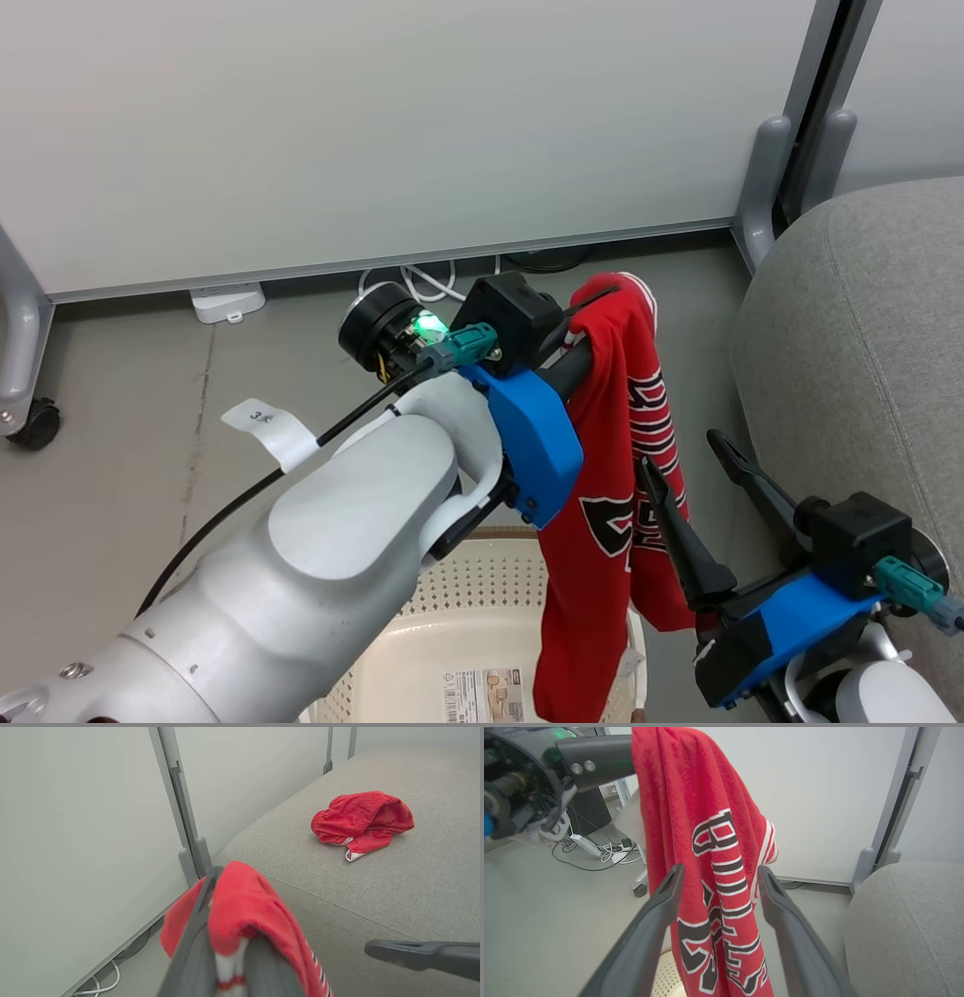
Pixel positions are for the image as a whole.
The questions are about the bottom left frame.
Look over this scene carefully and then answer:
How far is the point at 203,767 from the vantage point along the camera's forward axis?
2.482 feet

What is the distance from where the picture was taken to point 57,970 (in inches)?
22.81

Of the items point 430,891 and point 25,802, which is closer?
point 430,891

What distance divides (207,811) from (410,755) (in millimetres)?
758

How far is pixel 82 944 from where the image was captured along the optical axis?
61.3 cm

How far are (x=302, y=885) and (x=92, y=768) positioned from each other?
50.1cm

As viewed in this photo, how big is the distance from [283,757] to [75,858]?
2.944ft

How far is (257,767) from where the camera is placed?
37.73 inches

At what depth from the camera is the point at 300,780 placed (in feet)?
4.134

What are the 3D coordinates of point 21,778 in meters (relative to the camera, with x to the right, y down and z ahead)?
(-0.399, -0.152, 0.428)

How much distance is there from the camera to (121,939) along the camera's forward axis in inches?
27.55

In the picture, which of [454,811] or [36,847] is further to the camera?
[454,811]

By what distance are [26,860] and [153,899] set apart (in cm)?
34.2

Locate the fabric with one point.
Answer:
(246,904)

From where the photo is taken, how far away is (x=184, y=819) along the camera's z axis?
0.770 m

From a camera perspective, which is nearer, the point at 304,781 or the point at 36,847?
the point at 36,847

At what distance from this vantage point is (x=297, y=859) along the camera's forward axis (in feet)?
1.578

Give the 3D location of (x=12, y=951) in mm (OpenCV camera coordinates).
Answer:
(-476, 189, 493)
